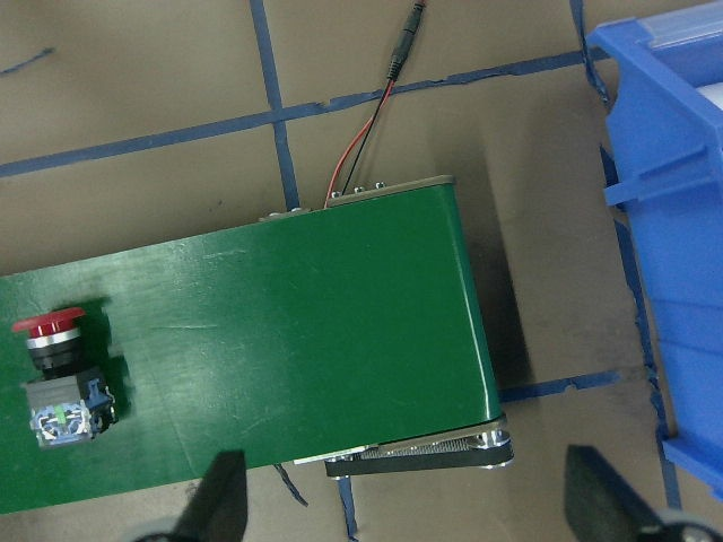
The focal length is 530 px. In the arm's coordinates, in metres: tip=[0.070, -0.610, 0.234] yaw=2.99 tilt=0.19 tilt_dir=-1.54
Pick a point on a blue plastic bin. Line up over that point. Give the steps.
Blue plastic bin: at (663, 127)
Spot straight below the gripper: (394, 384)
Offset right in the image ~ 0.158 m
Offset up in the image ~ 0.146 m
Image right, in the arm's axes = (cos(yaw), sin(yaw)) = (cos(2.99), sin(2.99)) = (-0.989, 0.151)
Image up, in the arm's axes = (-sin(yaw), cos(yaw)) = (-0.151, -0.989)
Move = offset right * image right + offset up * image up = 0.158 * (-0.989, 0.151) + 0.146 * (-0.151, -0.989) = (-0.178, -0.121) m
Target = tip + move = (0.070, -0.610) + (-0.178, -0.121) = (-0.108, -0.731) m
Length of the move = sqrt((-0.178)**2 + (-0.121)**2) = 0.215 m
Lined up to begin with (within 0.02 m)? 0.215 >= 0.02, so no
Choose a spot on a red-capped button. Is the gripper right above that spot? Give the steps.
Red-capped button: at (53, 322)
Spot straight below the gripper: (394, 384)
Offset right in the image ~ -0.204 m
Offset up in the image ~ 0.044 m
Image right, in the arm's axes = (cos(yaw), sin(yaw)) = (cos(2.99), sin(2.99)) = (-0.989, 0.151)
Image up, in the arm's axes = (-sin(yaw), cos(yaw)) = (-0.151, -0.989)
Move = offset right * image right + offset up * image up = -0.204 * (-0.989, 0.151) + 0.044 * (-0.151, -0.989) = (0.195, -0.074) m
Target = tip + move = (0.070, -0.610) + (0.195, -0.074) = (0.265, -0.684) m
Length of the move = sqrt(0.195**2 + (-0.074)**2) = 0.209 m
Lined up (within 0.02 m)? 0.209 >= 0.02, so no
